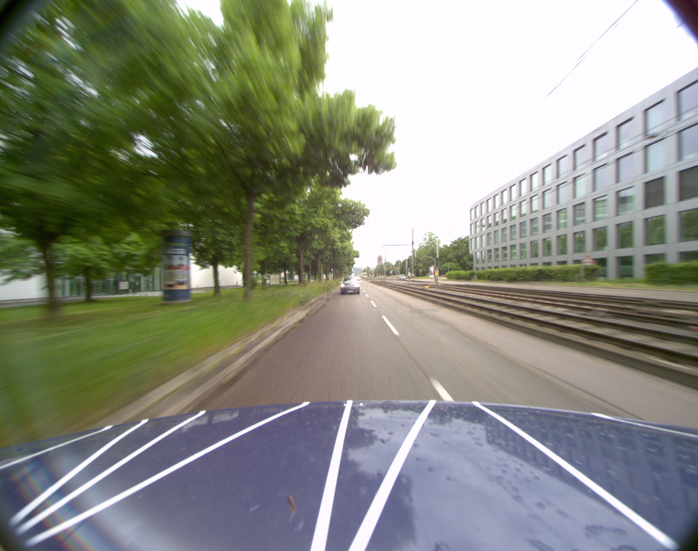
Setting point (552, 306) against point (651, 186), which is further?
point (651, 186)

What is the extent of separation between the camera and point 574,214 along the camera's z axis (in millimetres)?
31385

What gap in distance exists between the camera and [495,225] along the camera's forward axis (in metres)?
48.9

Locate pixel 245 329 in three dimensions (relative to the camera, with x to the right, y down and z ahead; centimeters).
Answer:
(-249, 121, 580)

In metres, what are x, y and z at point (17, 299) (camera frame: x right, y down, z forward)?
(-30.06, 1.89, 22.13)

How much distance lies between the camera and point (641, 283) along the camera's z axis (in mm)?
19186

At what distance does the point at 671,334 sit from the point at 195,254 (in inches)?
995

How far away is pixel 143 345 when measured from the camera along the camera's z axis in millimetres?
3130

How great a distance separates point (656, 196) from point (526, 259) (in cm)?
1763

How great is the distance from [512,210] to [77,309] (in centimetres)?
5597

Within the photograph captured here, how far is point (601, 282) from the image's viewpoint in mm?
22978

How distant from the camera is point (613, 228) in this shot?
26.7 meters

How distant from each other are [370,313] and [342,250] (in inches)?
981

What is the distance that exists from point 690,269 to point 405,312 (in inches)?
838

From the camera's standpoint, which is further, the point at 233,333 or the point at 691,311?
the point at 691,311

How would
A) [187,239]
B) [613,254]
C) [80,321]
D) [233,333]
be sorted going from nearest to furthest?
1. [233,333]
2. [80,321]
3. [187,239]
4. [613,254]

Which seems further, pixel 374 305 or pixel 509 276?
pixel 509 276

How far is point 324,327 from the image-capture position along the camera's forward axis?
8083 millimetres

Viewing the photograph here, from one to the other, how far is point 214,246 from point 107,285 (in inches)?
1038

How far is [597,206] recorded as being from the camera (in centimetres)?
2873

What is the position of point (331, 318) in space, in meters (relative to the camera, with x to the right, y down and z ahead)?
(-0.77, 1.61, 9.73)

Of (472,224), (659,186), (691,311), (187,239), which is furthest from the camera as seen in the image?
(472,224)

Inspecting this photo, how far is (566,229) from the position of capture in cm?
3255
